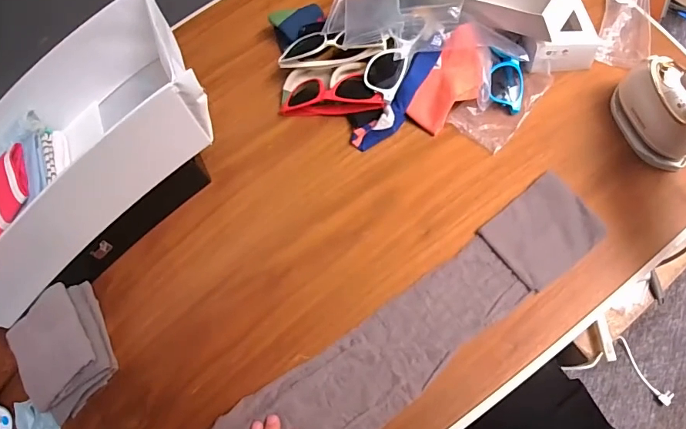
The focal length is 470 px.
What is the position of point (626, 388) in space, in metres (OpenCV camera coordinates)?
(0.670, 0.431, 0.944)

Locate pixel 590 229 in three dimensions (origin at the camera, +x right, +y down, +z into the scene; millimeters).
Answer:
(271, 15, 470)

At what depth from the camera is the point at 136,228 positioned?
573 mm

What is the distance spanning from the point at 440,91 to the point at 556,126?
0.15 metres

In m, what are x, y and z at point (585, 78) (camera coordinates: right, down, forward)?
(0.304, -0.187, 0.544)

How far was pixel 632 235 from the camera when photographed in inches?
18.37

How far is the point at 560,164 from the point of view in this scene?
1.672ft

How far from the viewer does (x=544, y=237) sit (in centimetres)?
47.9

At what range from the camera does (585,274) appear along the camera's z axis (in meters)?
0.46

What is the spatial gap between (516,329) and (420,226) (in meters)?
0.15

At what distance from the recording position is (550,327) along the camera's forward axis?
44.3 cm

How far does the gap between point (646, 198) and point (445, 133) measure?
0.26 metres

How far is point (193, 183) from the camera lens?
587 mm

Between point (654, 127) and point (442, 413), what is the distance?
409mm

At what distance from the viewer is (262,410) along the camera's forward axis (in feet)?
1.53

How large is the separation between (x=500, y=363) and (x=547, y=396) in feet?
0.57

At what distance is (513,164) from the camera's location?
0.52m
